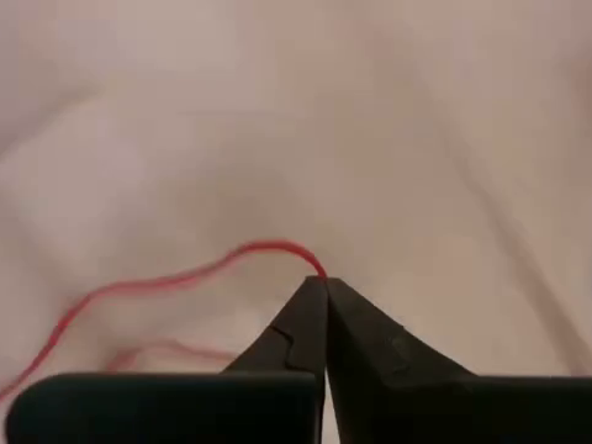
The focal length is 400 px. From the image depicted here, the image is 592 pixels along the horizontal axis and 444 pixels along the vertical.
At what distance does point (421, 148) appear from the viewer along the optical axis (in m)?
0.140

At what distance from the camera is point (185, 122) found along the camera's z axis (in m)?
0.129

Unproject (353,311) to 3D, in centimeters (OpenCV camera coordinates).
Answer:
(1.2, 1.8, 8.2)

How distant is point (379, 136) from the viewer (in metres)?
0.137

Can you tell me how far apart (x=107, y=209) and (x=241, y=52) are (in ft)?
0.220

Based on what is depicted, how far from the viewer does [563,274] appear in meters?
0.153

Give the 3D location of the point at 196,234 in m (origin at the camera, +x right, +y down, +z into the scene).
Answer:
(-0.034, 0.004, 0.135)

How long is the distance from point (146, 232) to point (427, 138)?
0.102 metres

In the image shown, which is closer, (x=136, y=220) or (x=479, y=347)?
(x=136, y=220)

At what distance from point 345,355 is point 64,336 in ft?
0.351

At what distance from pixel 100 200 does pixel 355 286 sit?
0.302 feet

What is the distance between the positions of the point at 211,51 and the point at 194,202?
49 mm

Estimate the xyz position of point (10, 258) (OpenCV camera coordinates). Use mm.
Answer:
(-94, 12, 129)

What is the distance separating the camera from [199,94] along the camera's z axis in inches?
5.06

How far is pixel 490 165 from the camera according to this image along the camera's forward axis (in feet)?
0.470

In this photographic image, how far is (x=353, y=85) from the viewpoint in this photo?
0.439 ft

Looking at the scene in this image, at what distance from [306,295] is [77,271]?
0.284ft

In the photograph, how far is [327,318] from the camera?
0.082 m

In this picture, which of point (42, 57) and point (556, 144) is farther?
point (556, 144)

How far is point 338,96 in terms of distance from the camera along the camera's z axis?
13.4 centimetres
